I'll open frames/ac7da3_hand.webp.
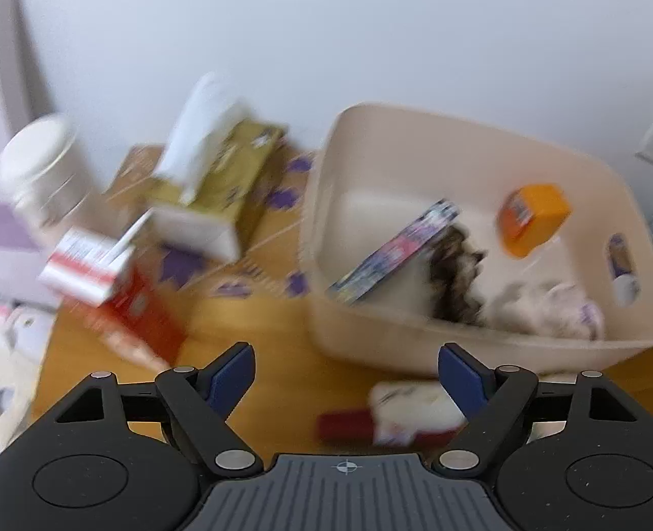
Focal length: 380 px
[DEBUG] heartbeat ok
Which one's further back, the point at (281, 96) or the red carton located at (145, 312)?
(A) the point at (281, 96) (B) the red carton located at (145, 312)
A
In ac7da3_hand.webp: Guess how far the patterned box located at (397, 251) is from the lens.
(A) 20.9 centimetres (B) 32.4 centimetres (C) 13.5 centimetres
B
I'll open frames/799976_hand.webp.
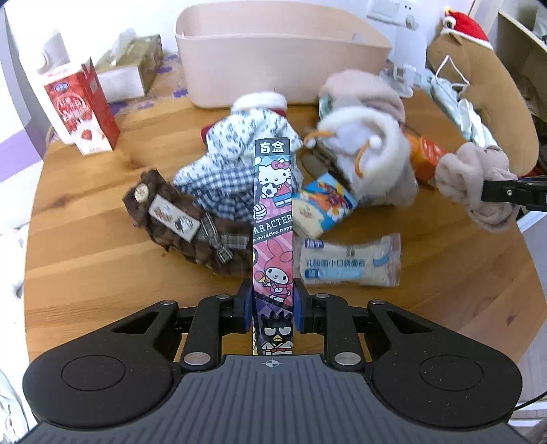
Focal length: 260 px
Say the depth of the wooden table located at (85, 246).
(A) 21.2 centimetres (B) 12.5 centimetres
A
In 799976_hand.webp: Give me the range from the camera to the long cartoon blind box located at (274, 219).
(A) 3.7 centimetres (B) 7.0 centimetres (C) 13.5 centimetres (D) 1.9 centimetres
C
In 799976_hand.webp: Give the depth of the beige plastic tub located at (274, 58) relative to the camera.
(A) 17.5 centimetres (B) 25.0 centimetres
B
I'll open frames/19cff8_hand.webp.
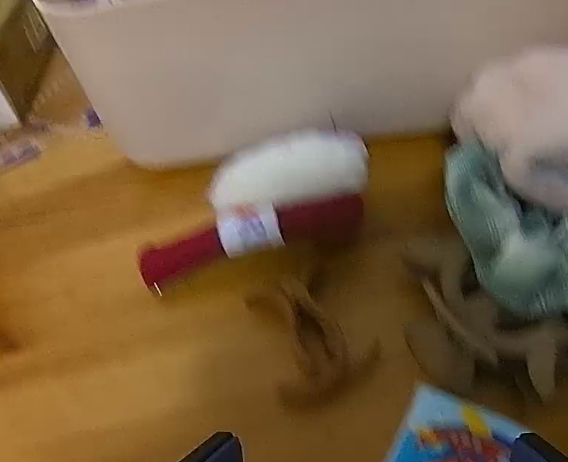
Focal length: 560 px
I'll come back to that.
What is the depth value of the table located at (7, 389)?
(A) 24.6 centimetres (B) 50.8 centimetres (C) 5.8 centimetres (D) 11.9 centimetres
A
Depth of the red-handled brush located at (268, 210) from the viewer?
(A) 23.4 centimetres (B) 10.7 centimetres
A
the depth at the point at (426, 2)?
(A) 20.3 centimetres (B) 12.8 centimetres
A
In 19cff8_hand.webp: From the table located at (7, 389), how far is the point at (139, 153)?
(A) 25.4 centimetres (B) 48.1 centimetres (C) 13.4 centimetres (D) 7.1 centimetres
C
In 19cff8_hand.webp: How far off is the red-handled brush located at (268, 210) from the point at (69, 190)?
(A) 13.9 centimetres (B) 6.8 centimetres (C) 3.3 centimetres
A
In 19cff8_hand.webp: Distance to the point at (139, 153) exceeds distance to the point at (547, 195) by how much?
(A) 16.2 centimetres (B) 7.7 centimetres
B
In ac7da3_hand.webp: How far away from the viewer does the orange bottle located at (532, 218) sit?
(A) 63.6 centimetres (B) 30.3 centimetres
B
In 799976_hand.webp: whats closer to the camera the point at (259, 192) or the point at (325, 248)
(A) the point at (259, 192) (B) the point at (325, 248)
A
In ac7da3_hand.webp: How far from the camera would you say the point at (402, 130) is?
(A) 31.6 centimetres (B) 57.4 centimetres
A
